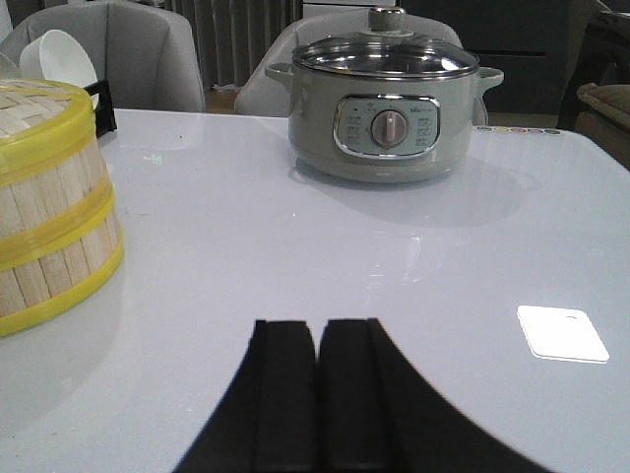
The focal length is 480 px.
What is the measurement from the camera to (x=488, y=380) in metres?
0.332

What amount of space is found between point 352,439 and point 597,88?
1719 millimetres

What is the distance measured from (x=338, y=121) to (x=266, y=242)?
171mm

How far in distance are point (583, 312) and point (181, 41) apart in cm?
83.5

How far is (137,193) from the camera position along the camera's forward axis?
1.902 feet

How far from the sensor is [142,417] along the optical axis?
30.1 centimetres

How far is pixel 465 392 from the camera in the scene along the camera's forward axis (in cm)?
32.3

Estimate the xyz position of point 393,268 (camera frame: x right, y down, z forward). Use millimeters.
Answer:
(75, 40, 447)

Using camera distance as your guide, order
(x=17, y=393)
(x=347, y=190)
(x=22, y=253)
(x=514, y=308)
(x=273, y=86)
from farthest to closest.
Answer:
(x=273, y=86)
(x=347, y=190)
(x=514, y=308)
(x=22, y=253)
(x=17, y=393)

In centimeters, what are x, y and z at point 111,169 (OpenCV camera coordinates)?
(-26.2, -7.2, 63.8)

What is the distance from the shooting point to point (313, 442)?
7.8 centimetres

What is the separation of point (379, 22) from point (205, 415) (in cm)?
49.2

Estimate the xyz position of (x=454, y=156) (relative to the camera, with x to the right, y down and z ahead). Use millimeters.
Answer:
(176, -85, 599)

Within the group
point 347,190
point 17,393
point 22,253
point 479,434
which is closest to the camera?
point 479,434

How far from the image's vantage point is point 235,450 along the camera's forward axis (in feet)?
0.237

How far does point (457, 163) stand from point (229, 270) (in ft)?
1.103

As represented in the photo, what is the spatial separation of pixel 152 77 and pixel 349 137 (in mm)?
581

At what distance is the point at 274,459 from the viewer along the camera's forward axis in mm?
74

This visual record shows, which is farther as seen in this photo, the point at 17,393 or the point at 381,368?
the point at 17,393

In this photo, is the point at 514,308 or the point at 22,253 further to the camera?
the point at 514,308

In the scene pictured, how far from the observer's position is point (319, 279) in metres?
0.428

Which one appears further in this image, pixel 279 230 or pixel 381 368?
pixel 279 230

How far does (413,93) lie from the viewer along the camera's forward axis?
534mm
